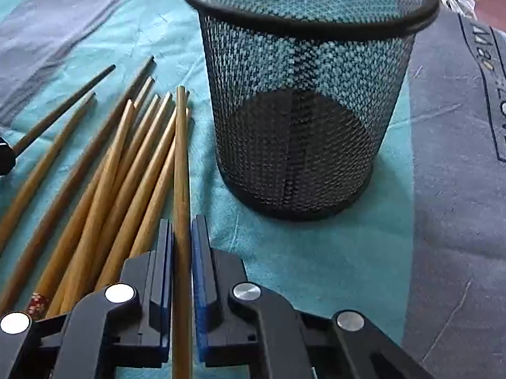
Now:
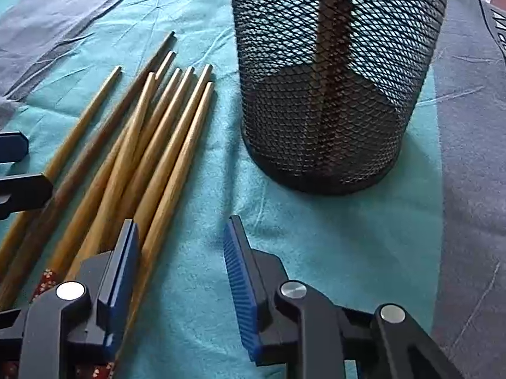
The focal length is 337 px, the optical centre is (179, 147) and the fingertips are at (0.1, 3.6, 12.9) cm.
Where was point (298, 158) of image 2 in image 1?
[269, 188]
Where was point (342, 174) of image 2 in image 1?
[313, 202]
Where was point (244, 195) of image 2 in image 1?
[218, 222]
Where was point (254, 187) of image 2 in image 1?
[228, 214]
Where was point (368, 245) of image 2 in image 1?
[340, 268]
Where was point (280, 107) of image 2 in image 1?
[251, 139]
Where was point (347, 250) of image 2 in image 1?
[319, 274]
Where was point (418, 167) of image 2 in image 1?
[391, 190]
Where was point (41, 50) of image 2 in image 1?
[24, 74]
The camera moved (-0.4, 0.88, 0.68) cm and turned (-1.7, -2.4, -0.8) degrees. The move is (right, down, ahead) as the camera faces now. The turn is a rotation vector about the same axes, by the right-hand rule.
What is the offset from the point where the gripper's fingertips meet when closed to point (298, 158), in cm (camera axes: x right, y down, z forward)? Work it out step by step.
Match in image 1: (269, 188)
Lens distortion: small
With the camera's turn undone = (269, 188) rotated by (1.7, 2.4, 0.8) degrees = (283, 180)
Disparity in y = 180 - 158 = 22 px
Pixels from centre = 180 - 147 = 33 px
Depth = (focal length · move down - pixels from centre · move ahead) / disparity = (337 · 0.88 - 33 · 0.68) / 22 = (296.56 - 22.44) / 22 = 274.12 / 22 = 12.5 cm
Right of the camera ≈ 4.6 cm
Down from the camera ≈ 0.5 cm
From the fingertips = (right, down, depth) - fingertips = (4.6, 0.5, 12.5) - (0.1, 3.6, 12.9) = (4.5, -3.1, -0.4) cm
If I closed now, would that point be between the fingertips? no
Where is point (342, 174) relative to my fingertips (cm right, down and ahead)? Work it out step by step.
Match in image 1: (313, 202)
Lens distortion: large, but it mostly cancels out here
With the camera's turn undone = (313, 202) rotated by (1.7, 2.4, 0.8) degrees = (328, 195)
Disparity in y = 195 - 174 = 21 px
Pixels from centre = 195 - 147 = 48 px
Depth = (focal length · move down - pixels from centre · move ahead) / disparity = (337 · 0.88 - 48 · 0.68) / 21 = (296.56 - 32.64) / 21 = 263.92 / 21 = 12.6 cm
Right of the camera ≈ 6.7 cm
Down from the camera ≈ 1.1 cm
From the fingertips = (right, down, depth) - fingertips = (6.7, 1.1, 12.6) - (0.1, 3.6, 12.9) = (6.6, -2.5, -0.3) cm
If I closed now, would that point be between the fingertips? no
